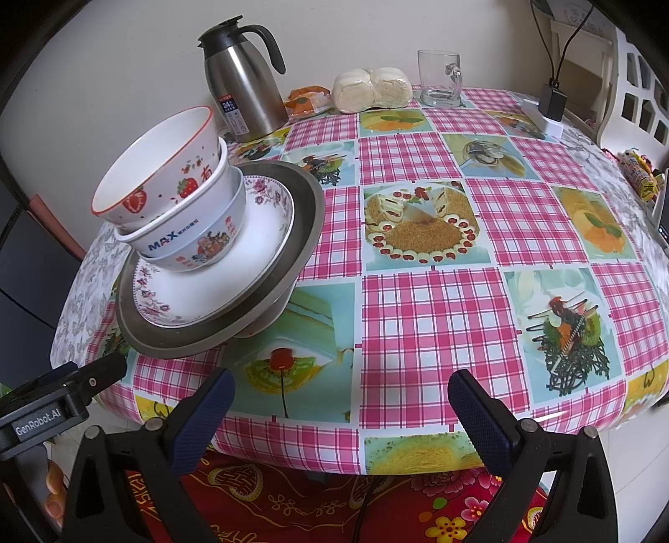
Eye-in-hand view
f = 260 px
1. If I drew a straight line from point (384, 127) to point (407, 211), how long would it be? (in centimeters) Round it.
~20 cm
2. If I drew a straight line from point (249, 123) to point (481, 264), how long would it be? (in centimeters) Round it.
~47 cm
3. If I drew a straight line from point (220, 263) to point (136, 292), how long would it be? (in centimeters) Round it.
~9 cm
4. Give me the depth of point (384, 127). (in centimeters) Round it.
~34 cm
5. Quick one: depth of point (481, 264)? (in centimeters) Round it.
~20 cm
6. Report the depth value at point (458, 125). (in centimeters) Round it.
~31 cm
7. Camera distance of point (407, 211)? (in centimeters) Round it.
~24 cm
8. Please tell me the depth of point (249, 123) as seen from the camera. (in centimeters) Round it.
~39 cm
